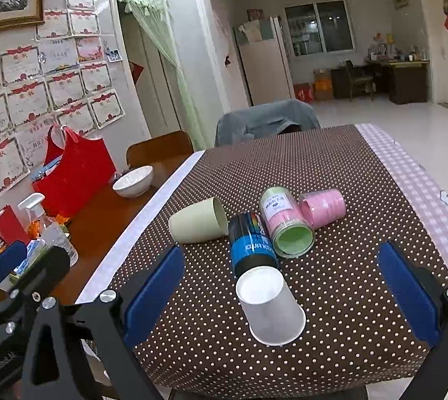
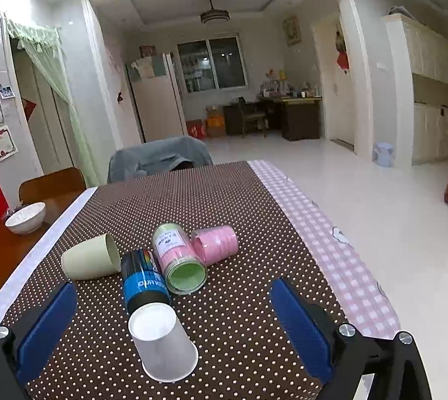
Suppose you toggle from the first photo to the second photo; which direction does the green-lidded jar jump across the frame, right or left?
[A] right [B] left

B

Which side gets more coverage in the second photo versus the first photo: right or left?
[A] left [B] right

B

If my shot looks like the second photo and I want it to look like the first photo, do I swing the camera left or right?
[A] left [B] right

A

